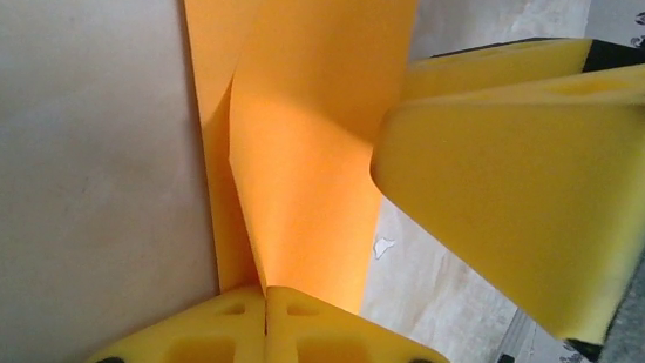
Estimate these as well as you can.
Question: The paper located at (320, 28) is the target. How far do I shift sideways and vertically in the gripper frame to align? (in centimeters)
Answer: The gripper should go 1.1 cm right and 5.2 cm up.

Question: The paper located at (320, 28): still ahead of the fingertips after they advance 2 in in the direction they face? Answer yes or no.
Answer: No

